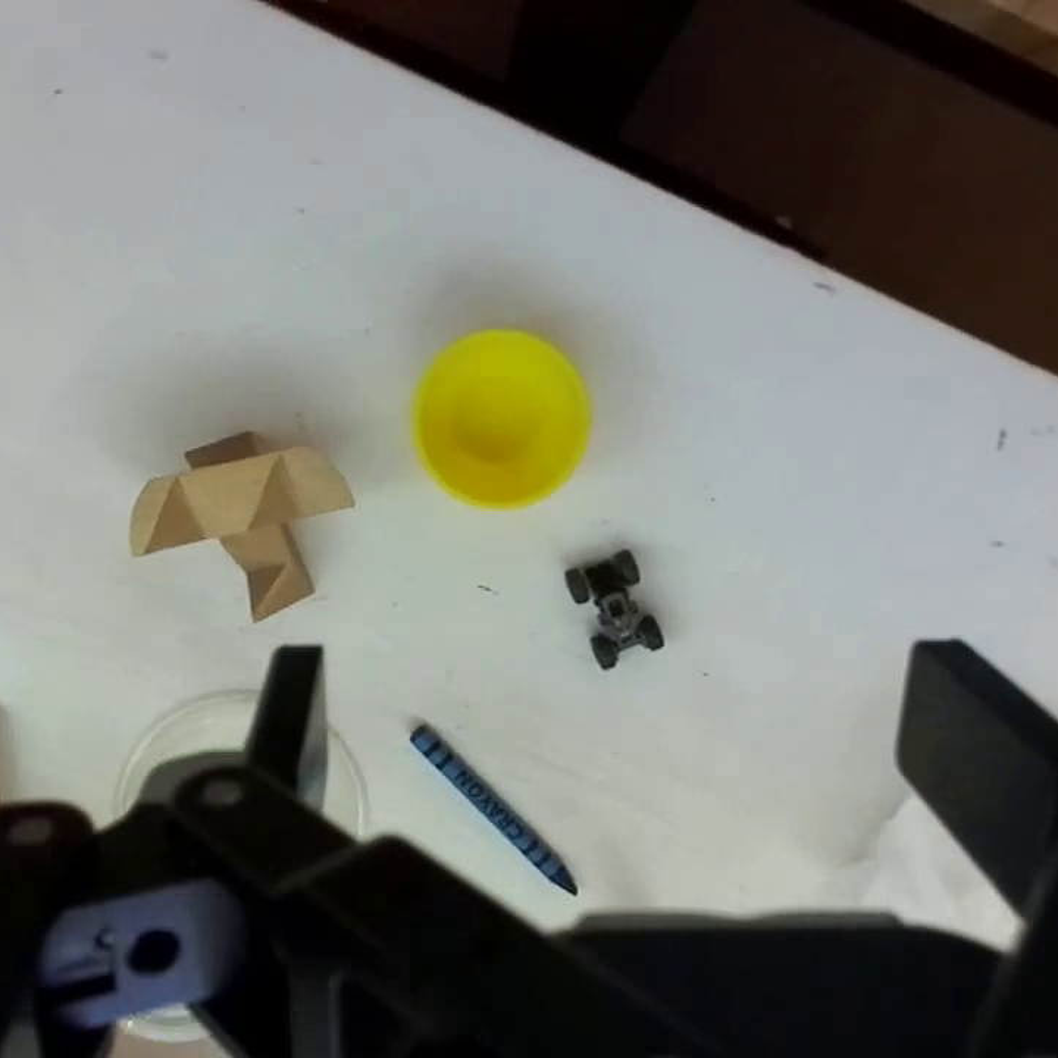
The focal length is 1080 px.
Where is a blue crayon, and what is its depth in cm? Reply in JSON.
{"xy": [426, 739], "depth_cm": 39.2}
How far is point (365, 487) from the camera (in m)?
0.39
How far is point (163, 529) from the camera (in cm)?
34.9
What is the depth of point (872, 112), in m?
1.02
